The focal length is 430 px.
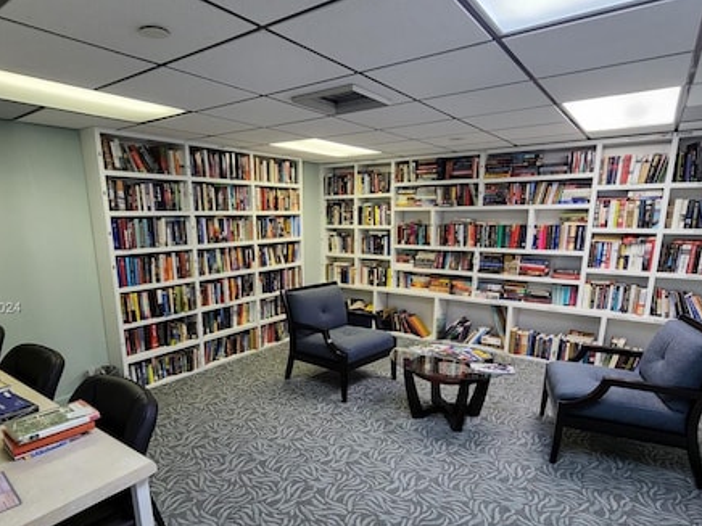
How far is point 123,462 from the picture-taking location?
122 cm

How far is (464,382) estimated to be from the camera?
9.17 feet

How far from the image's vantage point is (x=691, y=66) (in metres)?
2.12

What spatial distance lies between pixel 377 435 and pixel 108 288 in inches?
97.9

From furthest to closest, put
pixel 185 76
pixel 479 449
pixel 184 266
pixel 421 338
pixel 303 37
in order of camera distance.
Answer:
pixel 421 338 → pixel 184 266 → pixel 479 449 → pixel 185 76 → pixel 303 37

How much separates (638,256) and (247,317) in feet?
12.4

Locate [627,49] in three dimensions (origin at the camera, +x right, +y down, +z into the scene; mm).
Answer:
(1102, -842, 1884)

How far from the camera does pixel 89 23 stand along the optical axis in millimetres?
1562

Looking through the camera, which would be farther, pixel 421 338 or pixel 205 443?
pixel 421 338

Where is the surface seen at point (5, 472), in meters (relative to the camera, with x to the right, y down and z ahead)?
(-1.04, 0.63, 1.16)

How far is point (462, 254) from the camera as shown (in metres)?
4.86

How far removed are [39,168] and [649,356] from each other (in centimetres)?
445

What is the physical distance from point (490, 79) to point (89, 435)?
2.34 m

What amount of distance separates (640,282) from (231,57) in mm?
3950

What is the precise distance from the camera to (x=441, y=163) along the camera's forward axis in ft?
15.9

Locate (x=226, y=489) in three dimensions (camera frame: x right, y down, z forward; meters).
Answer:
(-0.69, 1.26, 2.20)

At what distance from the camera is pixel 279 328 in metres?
5.00

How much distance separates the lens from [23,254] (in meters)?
3.06

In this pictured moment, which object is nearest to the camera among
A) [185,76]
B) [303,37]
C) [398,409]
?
[303,37]

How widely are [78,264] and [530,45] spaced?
343 centimetres

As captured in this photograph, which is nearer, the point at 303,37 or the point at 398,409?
the point at 303,37

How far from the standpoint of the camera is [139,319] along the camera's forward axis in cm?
359

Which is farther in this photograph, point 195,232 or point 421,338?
point 421,338
